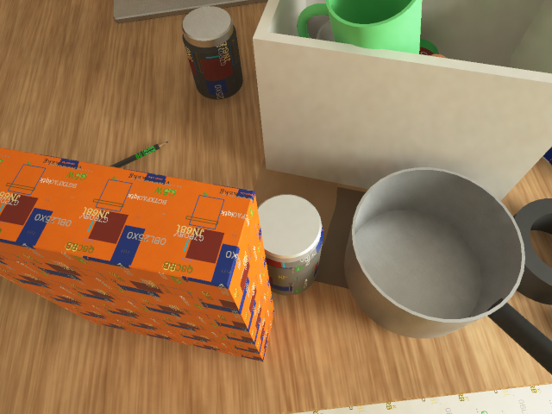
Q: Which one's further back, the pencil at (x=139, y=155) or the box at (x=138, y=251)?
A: The pencil
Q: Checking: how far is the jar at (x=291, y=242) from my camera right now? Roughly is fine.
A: 15 inches
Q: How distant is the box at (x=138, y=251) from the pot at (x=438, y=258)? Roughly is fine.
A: 16 inches
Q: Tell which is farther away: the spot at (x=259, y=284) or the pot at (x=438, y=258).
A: The pot at (x=438, y=258)
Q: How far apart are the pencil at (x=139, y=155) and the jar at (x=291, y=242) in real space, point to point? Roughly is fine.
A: 12 inches
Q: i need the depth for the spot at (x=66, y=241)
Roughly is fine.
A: 9 inches
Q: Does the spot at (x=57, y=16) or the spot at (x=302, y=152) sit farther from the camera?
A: The spot at (x=57, y=16)
